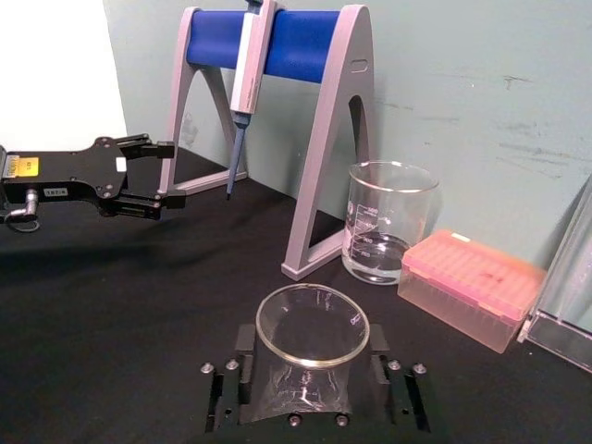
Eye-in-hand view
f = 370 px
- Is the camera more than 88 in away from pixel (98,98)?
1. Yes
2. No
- 2
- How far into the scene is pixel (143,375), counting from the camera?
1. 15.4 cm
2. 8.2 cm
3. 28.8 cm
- 3
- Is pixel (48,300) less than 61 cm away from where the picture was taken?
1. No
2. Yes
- 2
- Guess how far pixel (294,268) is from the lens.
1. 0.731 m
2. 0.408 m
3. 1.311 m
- 2
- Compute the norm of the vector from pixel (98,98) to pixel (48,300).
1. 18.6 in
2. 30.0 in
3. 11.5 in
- 2
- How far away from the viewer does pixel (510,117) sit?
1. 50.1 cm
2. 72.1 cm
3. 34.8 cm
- 3
